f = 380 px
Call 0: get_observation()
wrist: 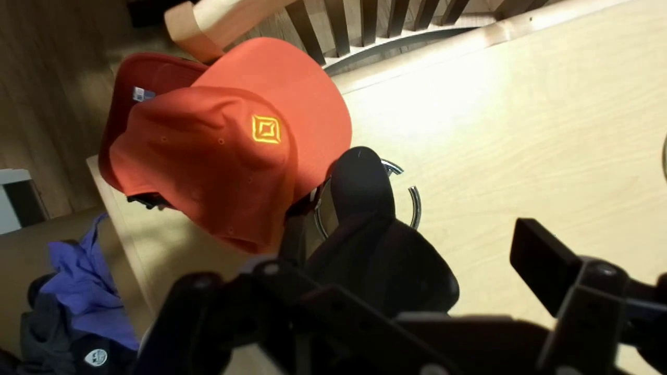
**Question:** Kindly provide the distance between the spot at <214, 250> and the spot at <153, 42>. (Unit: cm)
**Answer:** 99.9 cm.

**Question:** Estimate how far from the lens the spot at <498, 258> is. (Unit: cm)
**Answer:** 47.9 cm.

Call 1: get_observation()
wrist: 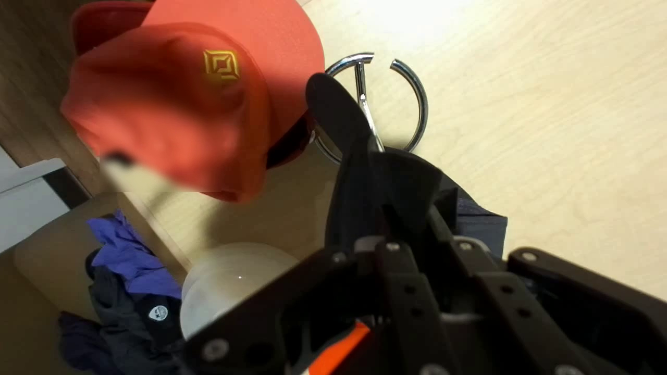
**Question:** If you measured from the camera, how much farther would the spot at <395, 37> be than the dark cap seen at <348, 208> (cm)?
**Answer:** 21.8 cm.

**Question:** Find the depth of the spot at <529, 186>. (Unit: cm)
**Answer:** 44.5 cm.

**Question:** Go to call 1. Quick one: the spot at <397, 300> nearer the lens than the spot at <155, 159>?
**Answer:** Yes.

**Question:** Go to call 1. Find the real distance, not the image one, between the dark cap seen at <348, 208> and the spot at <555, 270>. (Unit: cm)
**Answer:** 9.4 cm.

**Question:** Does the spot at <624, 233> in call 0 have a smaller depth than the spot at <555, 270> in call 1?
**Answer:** No.

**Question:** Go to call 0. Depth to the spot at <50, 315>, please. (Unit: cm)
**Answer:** 72.9 cm.

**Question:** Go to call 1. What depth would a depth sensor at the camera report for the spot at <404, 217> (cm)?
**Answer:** 15.5 cm.

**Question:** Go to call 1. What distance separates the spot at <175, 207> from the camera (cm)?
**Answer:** 49.3 cm.

